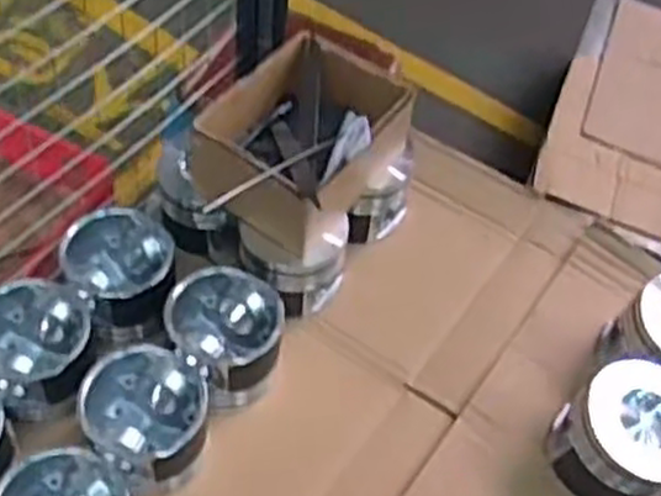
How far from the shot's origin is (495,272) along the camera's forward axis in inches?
41.41

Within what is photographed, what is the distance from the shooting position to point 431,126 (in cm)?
191.0

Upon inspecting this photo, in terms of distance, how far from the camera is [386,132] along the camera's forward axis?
38.97 inches

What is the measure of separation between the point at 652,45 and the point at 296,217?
150.0 centimetres

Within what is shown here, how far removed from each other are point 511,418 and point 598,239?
0.882ft

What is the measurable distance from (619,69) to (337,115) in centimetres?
122.5

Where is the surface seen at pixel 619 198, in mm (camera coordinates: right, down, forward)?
(563, -97, 1789)

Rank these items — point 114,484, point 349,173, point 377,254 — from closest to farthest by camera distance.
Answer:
point 114,484
point 349,173
point 377,254

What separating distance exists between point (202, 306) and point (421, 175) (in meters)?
0.347

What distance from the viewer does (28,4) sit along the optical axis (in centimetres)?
198.8

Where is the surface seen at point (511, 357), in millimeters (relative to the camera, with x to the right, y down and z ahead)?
(192, 116, 974)

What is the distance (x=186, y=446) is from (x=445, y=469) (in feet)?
0.845

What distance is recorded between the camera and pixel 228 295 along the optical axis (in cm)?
91.0

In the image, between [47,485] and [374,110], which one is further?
[374,110]

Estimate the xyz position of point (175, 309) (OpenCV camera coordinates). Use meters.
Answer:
(-0.155, 0.061, 0.903)

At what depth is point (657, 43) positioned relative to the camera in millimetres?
2090

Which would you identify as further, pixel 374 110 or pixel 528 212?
pixel 528 212

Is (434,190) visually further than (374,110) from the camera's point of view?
Yes

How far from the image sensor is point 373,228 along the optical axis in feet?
3.418

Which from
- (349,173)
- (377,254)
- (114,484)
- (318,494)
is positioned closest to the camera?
(114,484)

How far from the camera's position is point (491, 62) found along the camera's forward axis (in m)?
2.827

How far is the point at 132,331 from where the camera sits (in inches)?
35.17

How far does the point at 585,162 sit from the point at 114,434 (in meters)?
1.276
